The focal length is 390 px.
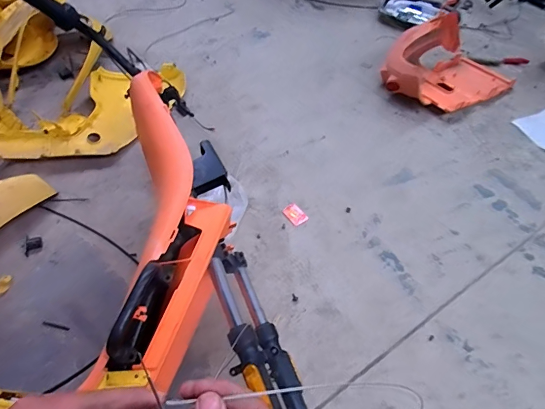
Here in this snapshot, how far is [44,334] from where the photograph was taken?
2.751ft

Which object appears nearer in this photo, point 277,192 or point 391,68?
point 277,192

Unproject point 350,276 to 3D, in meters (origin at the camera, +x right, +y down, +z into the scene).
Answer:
(0.195, 0.183, 1.046)

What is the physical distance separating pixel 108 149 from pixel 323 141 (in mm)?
730

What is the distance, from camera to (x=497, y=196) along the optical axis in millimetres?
1302

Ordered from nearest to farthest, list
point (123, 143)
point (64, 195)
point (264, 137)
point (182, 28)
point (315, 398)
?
point (315, 398), point (64, 195), point (123, 143), point (264, 137), point (182, 28)

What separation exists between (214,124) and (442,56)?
3.532 ft

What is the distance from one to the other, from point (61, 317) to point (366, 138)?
1115mm

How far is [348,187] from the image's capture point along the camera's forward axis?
4.095 ft

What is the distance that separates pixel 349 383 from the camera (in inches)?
34.56

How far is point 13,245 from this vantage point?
3.100 feet

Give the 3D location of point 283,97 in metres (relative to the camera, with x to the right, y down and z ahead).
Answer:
(0.036, -0.421, 1.539)

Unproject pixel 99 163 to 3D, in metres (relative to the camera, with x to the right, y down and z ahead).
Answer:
(-0.550, -0.133, 1.174)

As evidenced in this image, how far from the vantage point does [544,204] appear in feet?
4.29

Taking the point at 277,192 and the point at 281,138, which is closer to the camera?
the point at 277,192

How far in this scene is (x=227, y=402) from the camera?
0.869 feet

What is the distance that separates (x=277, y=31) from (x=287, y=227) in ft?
3.87

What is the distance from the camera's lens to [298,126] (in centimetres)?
142.7

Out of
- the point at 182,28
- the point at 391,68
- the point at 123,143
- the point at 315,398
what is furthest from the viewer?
the point at 182,28

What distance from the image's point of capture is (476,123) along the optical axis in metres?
1.56

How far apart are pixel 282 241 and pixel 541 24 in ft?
6.51

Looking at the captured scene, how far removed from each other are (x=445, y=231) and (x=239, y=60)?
1.05 m

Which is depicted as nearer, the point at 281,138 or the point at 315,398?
the point at 315,398
